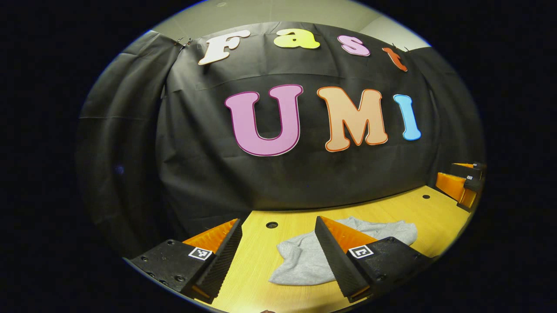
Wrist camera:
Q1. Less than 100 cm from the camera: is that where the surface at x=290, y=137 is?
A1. yes

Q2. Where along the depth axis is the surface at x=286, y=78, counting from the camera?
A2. In this image, the depth of the surface at x=286, y=78 is roughly 51.3 cm.

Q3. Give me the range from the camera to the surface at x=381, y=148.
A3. Along the camera's viewing axis, the surface at x=381, y=148 is 47.9 cm out.

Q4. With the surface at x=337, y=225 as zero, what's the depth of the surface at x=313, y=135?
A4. The surface at x=313, y=135 is farther from the camera than the surface at x=337, y=225 by 41.8 cm.

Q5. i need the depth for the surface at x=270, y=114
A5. Relative to the camera, the surface at x=270, y=114 sits at a depth of 53.5 cm.

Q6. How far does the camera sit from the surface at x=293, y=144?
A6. The surface at x=293, y=144 is at a depth of 53.5 cm.

